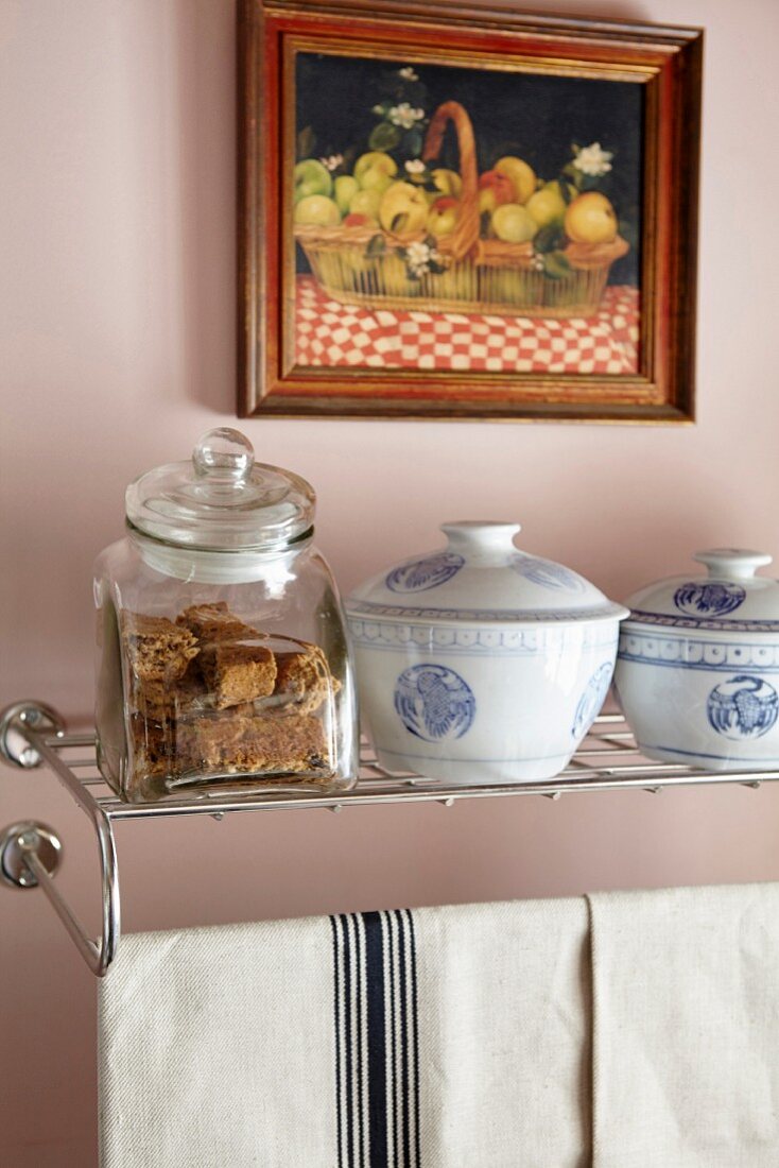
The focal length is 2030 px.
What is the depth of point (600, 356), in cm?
146.5
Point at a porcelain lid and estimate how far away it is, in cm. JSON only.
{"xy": [483, 584], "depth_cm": 124.8}
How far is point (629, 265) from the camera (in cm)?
146.6
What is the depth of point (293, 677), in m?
1.169
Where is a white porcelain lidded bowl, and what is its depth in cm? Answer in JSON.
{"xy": [481, 660], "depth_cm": 122.3}
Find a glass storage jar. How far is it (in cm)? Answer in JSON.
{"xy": [221, 635], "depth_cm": 116.8}
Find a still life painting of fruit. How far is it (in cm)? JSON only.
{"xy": [464, 218], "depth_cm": 142.3}
